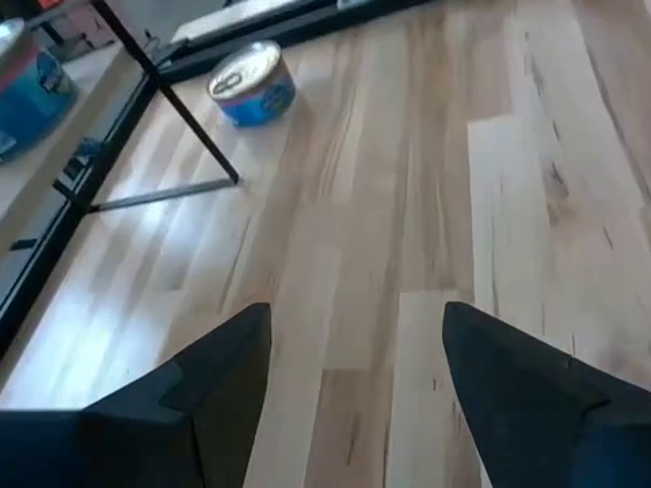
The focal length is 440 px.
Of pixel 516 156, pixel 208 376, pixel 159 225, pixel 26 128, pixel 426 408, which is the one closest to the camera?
pixel 208 376

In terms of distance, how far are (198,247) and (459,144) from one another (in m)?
0.225

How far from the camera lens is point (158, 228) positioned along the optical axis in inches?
16.24

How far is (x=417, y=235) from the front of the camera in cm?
29.1

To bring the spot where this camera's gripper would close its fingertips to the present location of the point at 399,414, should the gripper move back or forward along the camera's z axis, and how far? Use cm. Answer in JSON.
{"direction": "forward", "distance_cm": 11.8}

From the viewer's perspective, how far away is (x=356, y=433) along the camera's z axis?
0.231 m

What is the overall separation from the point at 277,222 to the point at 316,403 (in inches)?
5.98

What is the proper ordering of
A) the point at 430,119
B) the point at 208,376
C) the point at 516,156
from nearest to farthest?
the point at 208,376, the point at 516,156, the point at 430,119

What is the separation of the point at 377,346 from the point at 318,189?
15.0 centimetres

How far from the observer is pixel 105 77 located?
0.284m

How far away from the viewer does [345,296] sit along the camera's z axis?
285 mm

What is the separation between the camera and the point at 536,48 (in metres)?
0.352

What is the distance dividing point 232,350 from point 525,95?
1.073 ft

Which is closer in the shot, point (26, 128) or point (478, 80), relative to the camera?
point (26, 128)

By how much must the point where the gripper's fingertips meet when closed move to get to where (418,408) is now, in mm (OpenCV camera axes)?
(38, 65, 116)

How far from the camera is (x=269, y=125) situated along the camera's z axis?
0.442m

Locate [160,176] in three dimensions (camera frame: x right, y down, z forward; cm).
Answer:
(-17.6, -7.2, 46.8)

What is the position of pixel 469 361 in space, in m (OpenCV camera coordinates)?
(0.030, 0.024, 0.090)

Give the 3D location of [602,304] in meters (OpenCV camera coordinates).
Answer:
(0.140, 0.030, 0.220)

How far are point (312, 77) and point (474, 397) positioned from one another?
1.411 feet

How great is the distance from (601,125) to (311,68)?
29.6 cm

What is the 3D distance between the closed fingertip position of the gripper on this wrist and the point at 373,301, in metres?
0.167

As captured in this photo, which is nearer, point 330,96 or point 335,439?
point 335,439

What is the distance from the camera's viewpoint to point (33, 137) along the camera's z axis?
9.88 inches

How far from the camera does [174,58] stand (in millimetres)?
610

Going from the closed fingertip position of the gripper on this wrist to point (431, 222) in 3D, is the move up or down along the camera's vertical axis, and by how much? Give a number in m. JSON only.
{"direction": "up", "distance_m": 0.034}

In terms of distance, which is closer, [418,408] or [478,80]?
[418,408]
